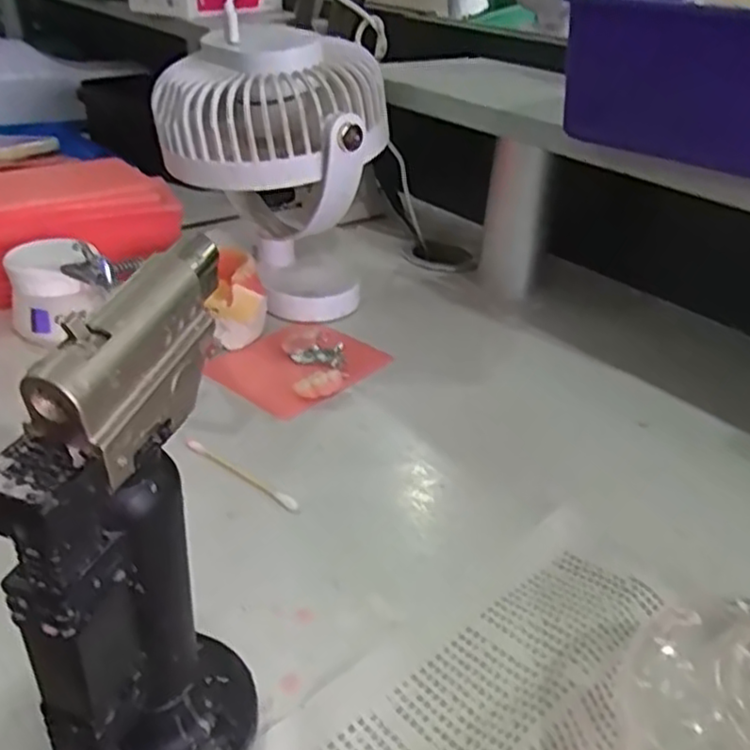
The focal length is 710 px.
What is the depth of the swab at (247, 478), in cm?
33.1
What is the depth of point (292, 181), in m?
0.406
